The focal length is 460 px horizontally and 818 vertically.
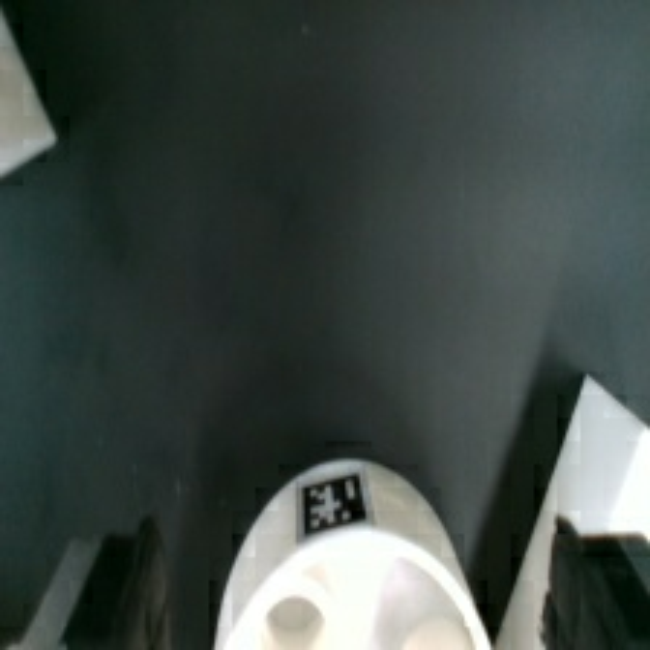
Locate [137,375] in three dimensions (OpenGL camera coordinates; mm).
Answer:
(-66, -11, -157)

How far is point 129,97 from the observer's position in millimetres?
145

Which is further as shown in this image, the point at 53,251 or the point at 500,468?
the point at 500,468

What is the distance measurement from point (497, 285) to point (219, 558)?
11.5 cm

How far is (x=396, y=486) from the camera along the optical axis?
0.540ft

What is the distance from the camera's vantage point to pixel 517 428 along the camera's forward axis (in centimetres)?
17.2

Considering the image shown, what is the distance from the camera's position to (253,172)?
152 millimetres

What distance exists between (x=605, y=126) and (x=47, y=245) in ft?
0.620

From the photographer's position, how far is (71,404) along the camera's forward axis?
15.7 centimetres

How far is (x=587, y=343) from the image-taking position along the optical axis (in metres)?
0.170

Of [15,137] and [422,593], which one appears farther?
[422,593]

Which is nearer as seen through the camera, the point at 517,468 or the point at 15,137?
the point at 15,137

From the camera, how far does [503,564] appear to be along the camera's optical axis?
7.05 inches

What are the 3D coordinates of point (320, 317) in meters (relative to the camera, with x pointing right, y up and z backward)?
(-0.003, 0.000, -0.160)

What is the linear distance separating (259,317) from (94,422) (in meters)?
0.060

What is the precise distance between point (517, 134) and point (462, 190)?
21mm

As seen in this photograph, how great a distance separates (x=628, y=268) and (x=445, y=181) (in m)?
0.072

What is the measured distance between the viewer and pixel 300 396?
16.3cm

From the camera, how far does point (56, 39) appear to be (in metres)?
0.141

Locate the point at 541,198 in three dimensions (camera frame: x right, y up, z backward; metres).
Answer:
(0.074, 0.024, -0.162)

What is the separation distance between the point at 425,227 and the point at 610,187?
6.7cm
